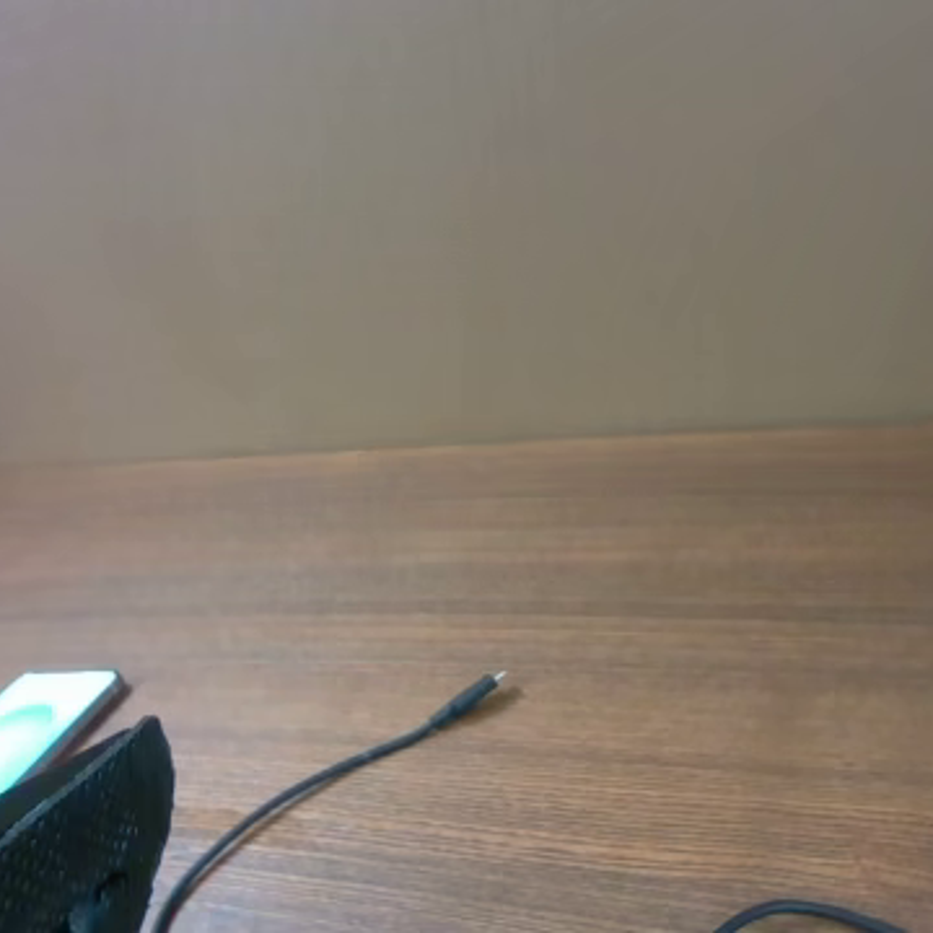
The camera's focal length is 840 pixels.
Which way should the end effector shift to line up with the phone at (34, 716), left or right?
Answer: Left.
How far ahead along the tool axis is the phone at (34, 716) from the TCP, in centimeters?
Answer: 25.9 centimeters.
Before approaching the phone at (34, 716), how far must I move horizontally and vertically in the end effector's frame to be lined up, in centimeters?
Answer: 27.8 centimeters left and 22.2 centimeters down.
